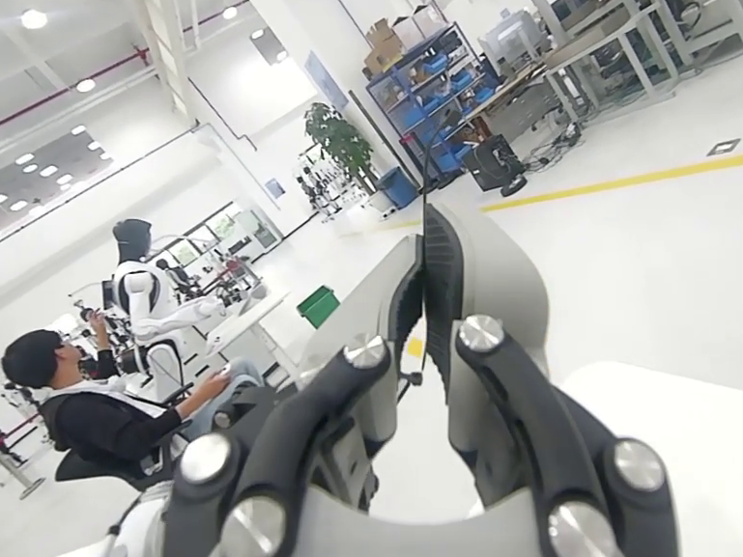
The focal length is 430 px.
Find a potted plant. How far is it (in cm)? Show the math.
Position in the image: (330, 130)
Edge pixels: (309, 109), (376, 177)
Apparent size = √((376 - 309)² + (177 - 109)²) = 95 px
Physical size ≈ 122.5 cm
Distance = focal length × physical size / apparent size = 430 × 122.5 / 95 = 554.5 cm
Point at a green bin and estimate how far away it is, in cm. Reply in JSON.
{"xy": [318, 300], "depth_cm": 259.7}
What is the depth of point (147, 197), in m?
6.163
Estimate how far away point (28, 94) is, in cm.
550.4
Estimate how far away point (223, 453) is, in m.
0.069
